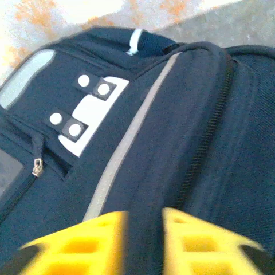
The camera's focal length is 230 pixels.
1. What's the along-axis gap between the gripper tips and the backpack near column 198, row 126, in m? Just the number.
0.034
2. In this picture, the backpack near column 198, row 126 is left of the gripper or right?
right
